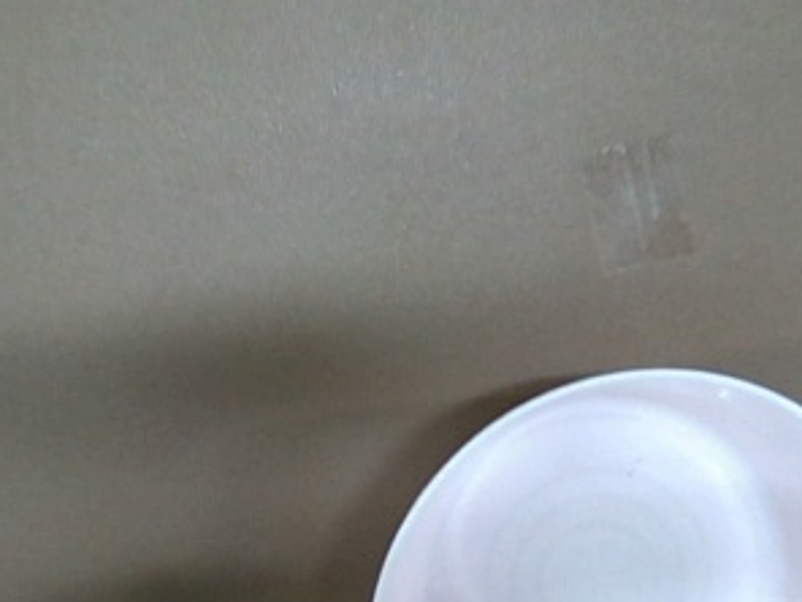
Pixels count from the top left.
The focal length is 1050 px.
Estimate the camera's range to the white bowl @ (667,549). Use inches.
10.3
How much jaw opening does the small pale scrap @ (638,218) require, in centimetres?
2.1
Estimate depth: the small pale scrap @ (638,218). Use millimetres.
254
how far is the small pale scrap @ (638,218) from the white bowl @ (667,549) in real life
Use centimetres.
8.3
